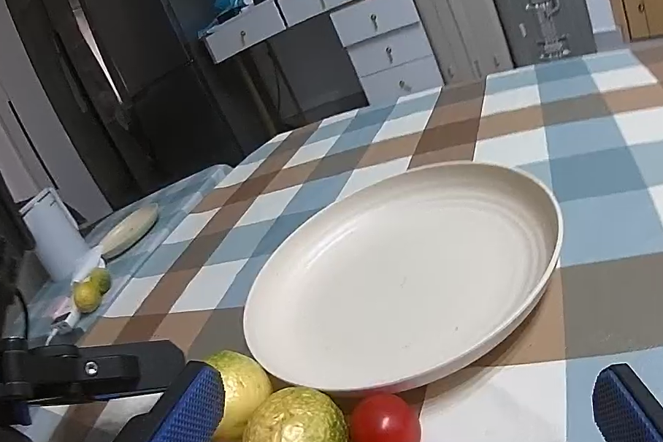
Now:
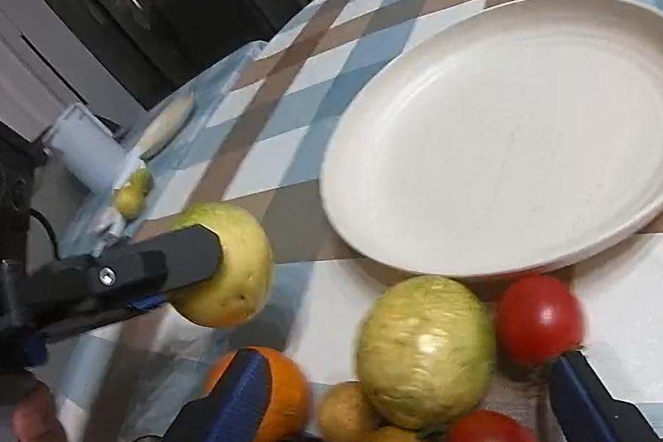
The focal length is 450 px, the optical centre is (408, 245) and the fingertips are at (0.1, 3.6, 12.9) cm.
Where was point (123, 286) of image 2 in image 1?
[102, 380]
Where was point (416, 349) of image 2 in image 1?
[281, 434]
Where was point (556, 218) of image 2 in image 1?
[420, 351]
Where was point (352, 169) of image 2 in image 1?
[269, 303]
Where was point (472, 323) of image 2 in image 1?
[324, 421]
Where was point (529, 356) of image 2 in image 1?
out of view
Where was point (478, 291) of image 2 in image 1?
[339, 401]
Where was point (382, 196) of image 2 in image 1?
[289, 328]
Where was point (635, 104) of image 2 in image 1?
[502, 258]
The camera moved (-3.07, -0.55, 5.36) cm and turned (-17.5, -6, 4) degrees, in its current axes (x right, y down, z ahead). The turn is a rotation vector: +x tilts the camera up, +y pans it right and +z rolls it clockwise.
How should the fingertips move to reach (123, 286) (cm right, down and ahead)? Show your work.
Match in image 1: (102, 380)
Lens distortion: too large to triangulate
Estimated depth ≈ 12.3 cm
Right of the camera ≈ -9.2 cm
Down from the camera ≈ 1.3 cm
Offset = (right, down, depth) - fingertips = (-9.2, 1.3, 12.3) - (0.1, 3.6, 12.9) = (-9.3, -2.3, -0.6) cm
Between the fingers? no
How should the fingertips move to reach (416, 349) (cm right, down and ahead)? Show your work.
Match in image 1: (281, 434)
Lens distortion: too large to triangulate
Estimated depth ≈ 12.9 cm
Right of the camera = (x - centre x) × depth / focal length = (416 - 408) × 12.9 / 450 = 0.2 cm
Down from the camera = (y - centre y) × depth / focal length = (349 - 245) × 12.9 / 450 = 3.0 cm
Offset = (right, down, depth) - fingertips = (0.2, 3.0, 12.9) - (0.1, 3.6, 12.9) = (0.1, -0.6, 0.0) cm
Between the fingers? yes
